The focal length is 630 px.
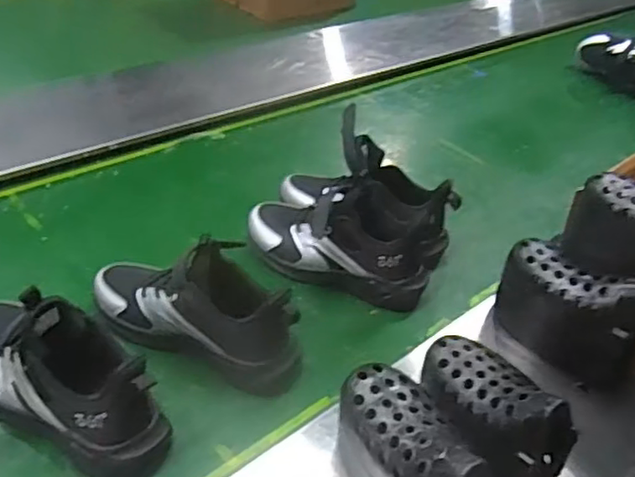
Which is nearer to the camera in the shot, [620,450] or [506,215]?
[620,450]

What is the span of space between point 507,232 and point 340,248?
290mm

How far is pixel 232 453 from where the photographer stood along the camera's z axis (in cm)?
59.1

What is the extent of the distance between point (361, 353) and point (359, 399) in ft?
0.607

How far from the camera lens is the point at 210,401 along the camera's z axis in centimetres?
63.2

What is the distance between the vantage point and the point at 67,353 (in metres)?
0.547

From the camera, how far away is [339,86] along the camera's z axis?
4.049ft

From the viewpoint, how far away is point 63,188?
2.911ft

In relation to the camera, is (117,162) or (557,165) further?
(557,165)

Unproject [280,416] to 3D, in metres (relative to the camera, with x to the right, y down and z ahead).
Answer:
(-0.035, 0.176, 0.624)

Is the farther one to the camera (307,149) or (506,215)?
(307,149)

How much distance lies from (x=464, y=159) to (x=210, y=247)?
58.4 cm

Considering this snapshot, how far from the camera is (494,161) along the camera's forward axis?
1.074m

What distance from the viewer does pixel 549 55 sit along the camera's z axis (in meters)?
1.612

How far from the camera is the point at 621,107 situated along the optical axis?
1.338 m

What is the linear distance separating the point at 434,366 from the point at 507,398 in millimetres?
70

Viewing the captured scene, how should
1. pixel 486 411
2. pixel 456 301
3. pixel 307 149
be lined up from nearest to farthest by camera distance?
pixel 486 411 < pixel 456 301 < pixel 307 149

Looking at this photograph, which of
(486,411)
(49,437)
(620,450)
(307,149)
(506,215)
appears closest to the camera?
(486,411)

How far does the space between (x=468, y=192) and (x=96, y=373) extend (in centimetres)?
62.1

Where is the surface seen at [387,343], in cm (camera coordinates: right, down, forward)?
(8.0, 11.9, 70.2)

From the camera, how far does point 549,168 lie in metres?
1.095

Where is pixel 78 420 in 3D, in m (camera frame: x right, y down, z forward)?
(-0.198, 0.152, 0.532)

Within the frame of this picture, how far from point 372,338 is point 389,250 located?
4.22 inches
